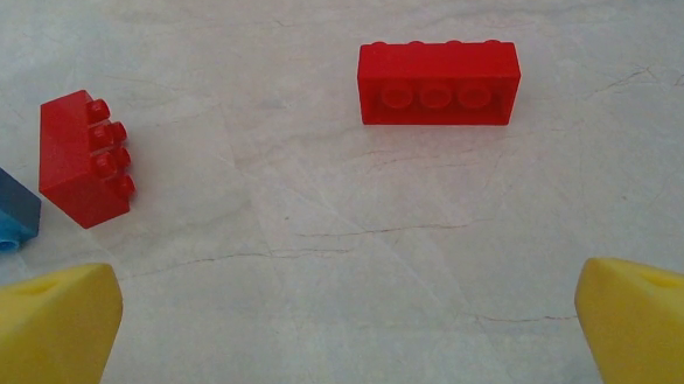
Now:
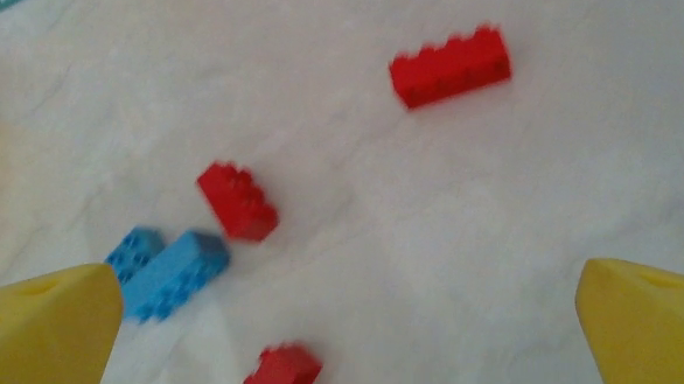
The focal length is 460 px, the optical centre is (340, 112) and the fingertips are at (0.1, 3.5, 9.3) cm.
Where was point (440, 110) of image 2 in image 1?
[405, 134]
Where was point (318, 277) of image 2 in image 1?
[148, 300]
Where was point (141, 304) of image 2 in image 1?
out of view
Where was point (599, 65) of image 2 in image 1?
[621, 139]
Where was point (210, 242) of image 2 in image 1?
[17, 199]
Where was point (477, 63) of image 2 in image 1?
[476, 78]
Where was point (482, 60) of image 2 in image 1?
[484, 75]
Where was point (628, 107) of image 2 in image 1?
[654, 196]
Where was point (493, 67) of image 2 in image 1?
[490, 97]
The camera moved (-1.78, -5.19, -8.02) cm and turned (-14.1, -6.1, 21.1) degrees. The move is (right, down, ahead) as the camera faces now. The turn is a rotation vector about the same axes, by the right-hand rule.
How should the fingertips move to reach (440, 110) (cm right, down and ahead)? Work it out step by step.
Same point in image 1: (405, 134)
Lens distortion: small
Corrected for the turn = (405, 134) rotated by (14.1, 6.1, -21.1) degrees = (440, -14)
Parallax in y = -14 − 110 = -124 px
Pixels from centre = -14 − 112 = -126 px
Depth = (focal length × move down − pixels from centre × move ahead) ÷ parallax = (460 × (-5.19) − (-126) × (-8.02)) ÷ (-124) = (-2387.4 − 1010.52) ÷ (-124) = -3397.92 ÷ (-124) = 27.4 cm
Right of the camera = (x − centre x) × depth ÷ focal length = (440 − 340) × 27.4 ÷ 460 = 6.0 cm
Down from the camera = (y − centre y) × depth ÷ focal length = (110 − 112) × 27.4 ÷ 460 = -0.1 cm
Offset = (right, down, depth) − fingertips = (6.0, -0.1, 27.4) − (0.1, 3.5, 9.3) = (5.9, -3.6, 18.1) cm
Would the fingertips close on that exact spot? no
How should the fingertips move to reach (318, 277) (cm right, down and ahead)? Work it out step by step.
Same point in image 1: (148, 300)
Lens distortion: small
Corrected for the turn = (148, 300) rotated by (14.1, 6.1, -21.1) degrees = (266, 217)
Parallax in y = 217 − 277 = -60 px
Pixels from centre = 217 − 112 = 105 px
Depth = (focal length × move down − pixels from centre × move ahead) ÷ parallax = (460 × (-5.19) − 105 × (-8.02)) ÷ (-60) = (-2387.4 − (-842.1)) ÷ (-60) = -1545.3 ÷ (-60) = 25.8 cm
Right of the camera = (x − centre x) × depth ÷ focal length = (318 − 340) × 25.8 ÷ 460 = -1.2 cm
Down from the camera = (y − centre y) × depth ÷ focal length = (277 − 112) × 25.8 ÷ 460 = 9.3 cm
Offset = (right, down, depth) − fingertips = (-1.2, 9.3, 25.8) − (0.1, 3.5, 9.3) = (-1.3, 5.8, 16.5) cm
Would the fingertips close on that exact spot? no
